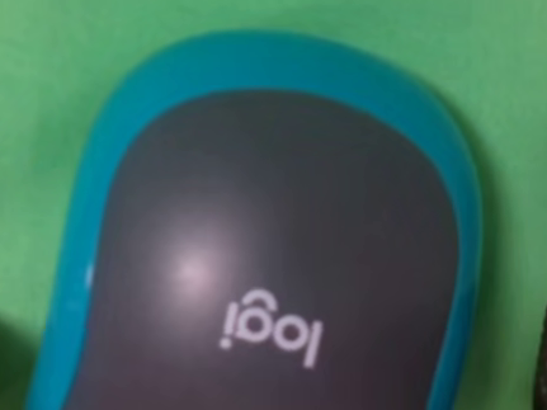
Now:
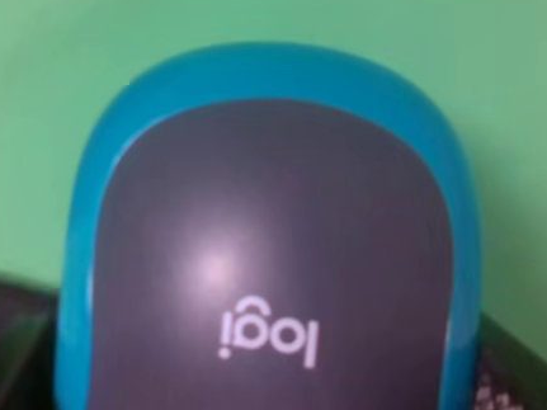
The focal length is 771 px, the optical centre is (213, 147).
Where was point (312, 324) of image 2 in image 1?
moved
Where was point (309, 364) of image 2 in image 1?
moved
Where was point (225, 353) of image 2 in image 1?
moved
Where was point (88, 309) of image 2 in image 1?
moved
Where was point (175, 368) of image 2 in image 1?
moved
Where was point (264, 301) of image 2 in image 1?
moved
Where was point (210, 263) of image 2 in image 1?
moved
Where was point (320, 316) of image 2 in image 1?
moved
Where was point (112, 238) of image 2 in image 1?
moved
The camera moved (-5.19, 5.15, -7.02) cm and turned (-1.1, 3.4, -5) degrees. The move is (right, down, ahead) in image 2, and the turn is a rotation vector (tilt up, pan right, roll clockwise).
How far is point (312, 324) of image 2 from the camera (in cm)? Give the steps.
Same point in image 1: it moved, so can't triangulate
Depth ≈ 9.3 cm
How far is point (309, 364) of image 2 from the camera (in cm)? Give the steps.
Same point in image 1: it moved, so can't triangulate
Depth ≈ 9.3 cm
